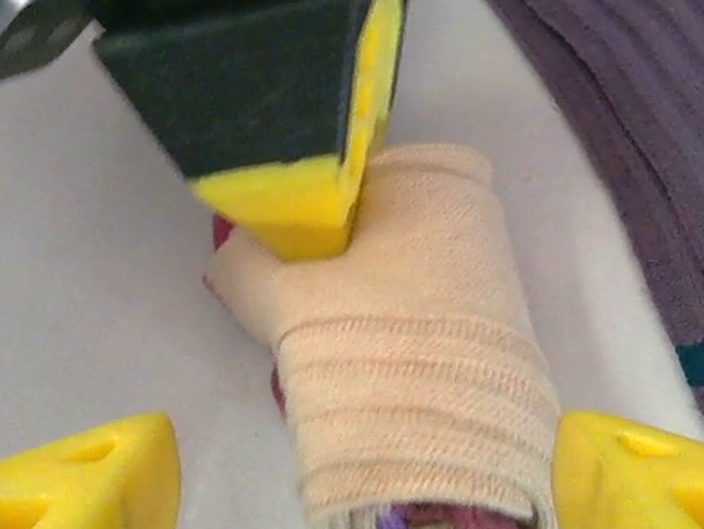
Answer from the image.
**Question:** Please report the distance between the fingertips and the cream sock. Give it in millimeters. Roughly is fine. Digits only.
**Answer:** 46

